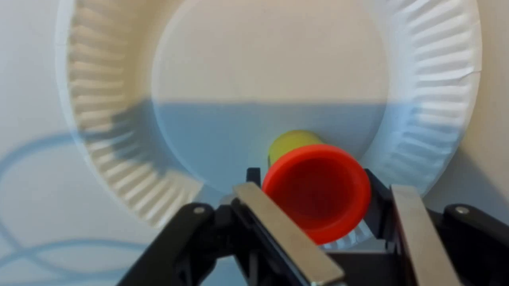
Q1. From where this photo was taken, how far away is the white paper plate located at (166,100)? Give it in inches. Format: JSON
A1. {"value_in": 6.8}

